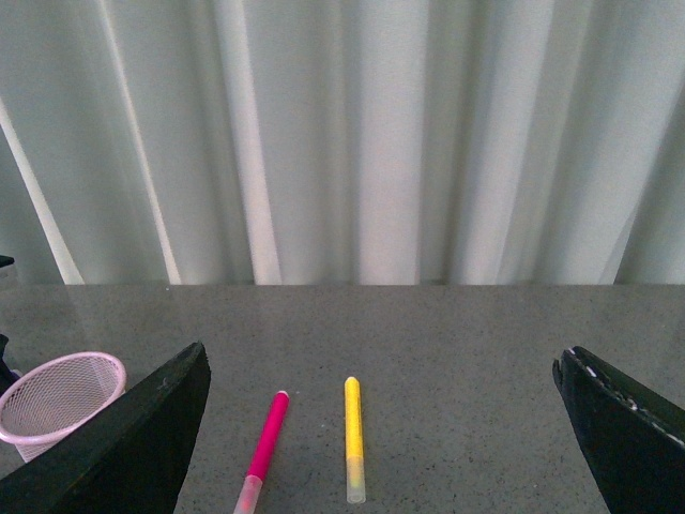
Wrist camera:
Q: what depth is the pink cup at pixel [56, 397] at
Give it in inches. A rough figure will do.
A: 15
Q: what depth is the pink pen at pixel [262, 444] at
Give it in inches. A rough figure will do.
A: 15
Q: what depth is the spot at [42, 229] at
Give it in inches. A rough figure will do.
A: 25
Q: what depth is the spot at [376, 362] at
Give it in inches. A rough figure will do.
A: 20
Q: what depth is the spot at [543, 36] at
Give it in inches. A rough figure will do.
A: 19
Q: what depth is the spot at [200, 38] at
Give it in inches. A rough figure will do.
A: 21
